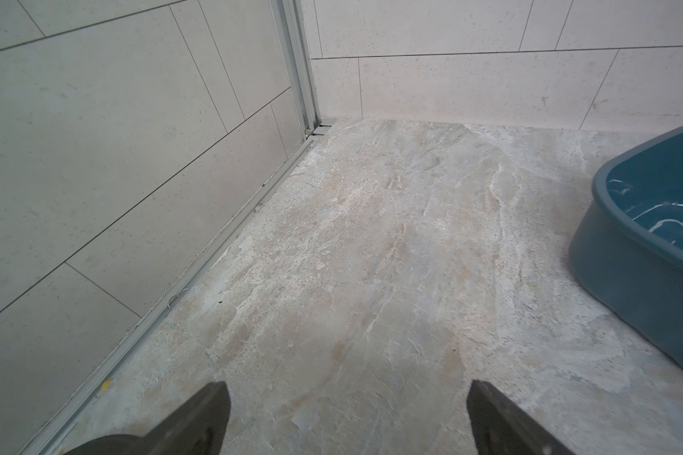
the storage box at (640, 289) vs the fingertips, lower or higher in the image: Higher.
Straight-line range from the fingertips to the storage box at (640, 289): 7 inches.
